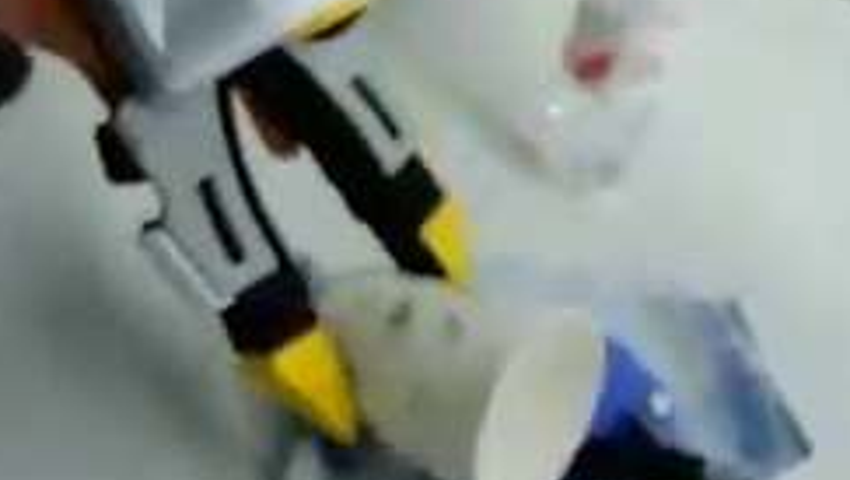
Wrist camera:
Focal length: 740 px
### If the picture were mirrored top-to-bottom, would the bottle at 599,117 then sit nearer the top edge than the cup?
No

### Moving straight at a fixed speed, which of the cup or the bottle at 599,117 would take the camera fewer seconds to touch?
The cup

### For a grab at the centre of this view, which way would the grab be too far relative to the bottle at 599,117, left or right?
Left

